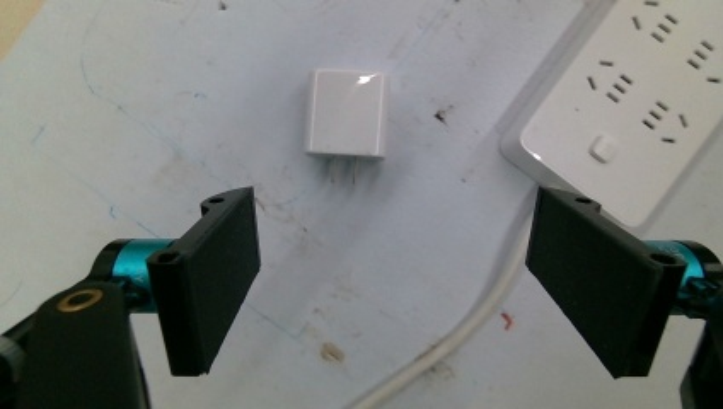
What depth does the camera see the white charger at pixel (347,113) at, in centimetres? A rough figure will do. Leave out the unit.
21
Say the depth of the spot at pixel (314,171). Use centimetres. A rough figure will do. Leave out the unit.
23
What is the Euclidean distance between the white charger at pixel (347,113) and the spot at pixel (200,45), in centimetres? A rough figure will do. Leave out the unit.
11
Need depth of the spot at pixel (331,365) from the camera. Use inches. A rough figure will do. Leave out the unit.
9
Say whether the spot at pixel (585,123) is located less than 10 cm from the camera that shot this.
no
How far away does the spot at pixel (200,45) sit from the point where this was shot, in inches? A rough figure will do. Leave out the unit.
9
